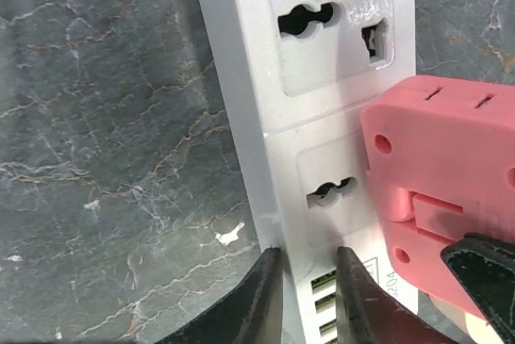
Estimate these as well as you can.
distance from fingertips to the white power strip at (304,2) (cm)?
About 7.7 cm.
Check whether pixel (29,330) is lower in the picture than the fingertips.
Yes.
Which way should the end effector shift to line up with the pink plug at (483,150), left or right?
Right.
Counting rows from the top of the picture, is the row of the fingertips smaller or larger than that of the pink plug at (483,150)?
Larger.
